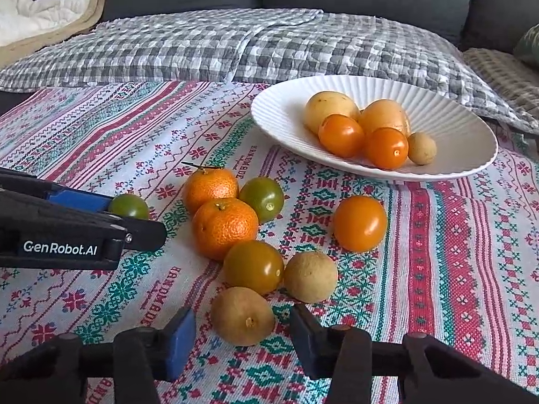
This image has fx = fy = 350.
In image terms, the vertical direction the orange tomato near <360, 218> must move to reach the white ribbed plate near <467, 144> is up.
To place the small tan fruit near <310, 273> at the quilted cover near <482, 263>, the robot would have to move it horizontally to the right in the image.
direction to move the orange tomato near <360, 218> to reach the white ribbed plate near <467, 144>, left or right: right
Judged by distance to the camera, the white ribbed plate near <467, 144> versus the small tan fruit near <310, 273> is farther.
